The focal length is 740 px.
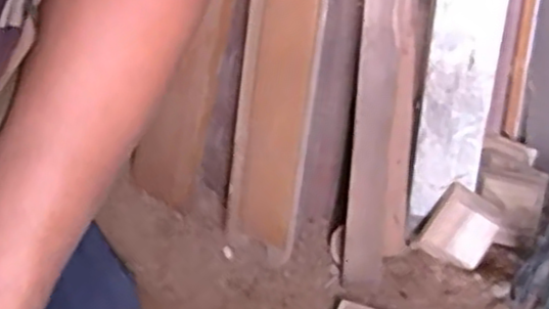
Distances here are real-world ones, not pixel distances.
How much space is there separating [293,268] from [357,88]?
14.59 inches

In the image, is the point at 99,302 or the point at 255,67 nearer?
the point at 99,302

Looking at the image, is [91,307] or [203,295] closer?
[91,307]

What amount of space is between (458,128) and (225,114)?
464 mm

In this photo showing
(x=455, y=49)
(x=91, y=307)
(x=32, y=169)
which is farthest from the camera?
(x=455, y=49)

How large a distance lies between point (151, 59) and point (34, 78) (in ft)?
0.19

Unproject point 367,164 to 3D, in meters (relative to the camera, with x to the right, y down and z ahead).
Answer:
(0.171, 0.018, 1.338)

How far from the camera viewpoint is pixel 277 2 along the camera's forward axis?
51.49 inches

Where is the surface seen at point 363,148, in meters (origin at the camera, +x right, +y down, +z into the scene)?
(0.162, -0.010, 1.327)

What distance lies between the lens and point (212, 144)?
152.2 cm

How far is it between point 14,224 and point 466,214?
1.11m

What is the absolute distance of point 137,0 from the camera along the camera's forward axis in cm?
39.4

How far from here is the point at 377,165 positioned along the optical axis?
1.34 m

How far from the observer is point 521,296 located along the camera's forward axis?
128.8 centimetres

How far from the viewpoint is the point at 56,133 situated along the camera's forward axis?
0.38 meters

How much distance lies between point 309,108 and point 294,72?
0.07 meters

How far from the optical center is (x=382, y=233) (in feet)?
4.57

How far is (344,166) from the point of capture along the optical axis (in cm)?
136.3

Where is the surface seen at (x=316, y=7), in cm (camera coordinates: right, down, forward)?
(7.5, -25.7, 129.2)

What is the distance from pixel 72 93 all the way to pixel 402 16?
3.141ft

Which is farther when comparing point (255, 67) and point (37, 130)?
point (255, 67)

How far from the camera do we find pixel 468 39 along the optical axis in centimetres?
122.6

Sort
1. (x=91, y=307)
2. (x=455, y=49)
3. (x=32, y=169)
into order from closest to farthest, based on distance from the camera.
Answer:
1. (x=32, y=169)
2. (x=91, y=307)
3. (x=455, y=49)
